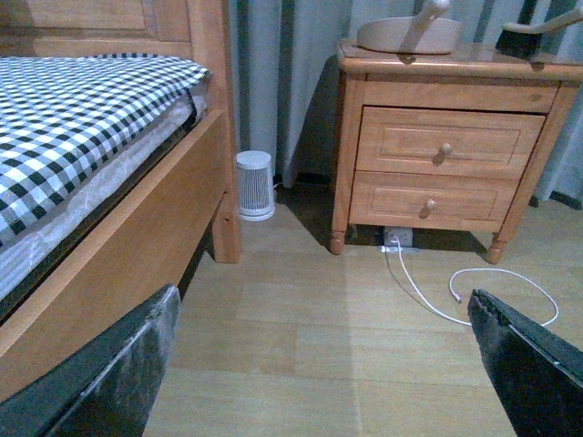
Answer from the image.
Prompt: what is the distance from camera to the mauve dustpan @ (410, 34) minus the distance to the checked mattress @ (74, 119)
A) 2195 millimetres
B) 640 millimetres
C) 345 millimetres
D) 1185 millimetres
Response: C

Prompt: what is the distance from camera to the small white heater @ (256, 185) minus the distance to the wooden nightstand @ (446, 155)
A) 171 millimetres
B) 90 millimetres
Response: A

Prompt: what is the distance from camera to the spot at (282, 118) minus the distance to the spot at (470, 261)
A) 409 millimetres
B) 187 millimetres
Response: B

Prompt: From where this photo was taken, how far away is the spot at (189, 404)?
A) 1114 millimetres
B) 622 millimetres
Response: B

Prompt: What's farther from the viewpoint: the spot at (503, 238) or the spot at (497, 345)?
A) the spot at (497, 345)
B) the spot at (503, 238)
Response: B

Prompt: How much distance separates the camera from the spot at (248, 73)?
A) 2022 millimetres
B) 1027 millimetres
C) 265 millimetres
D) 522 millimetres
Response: B

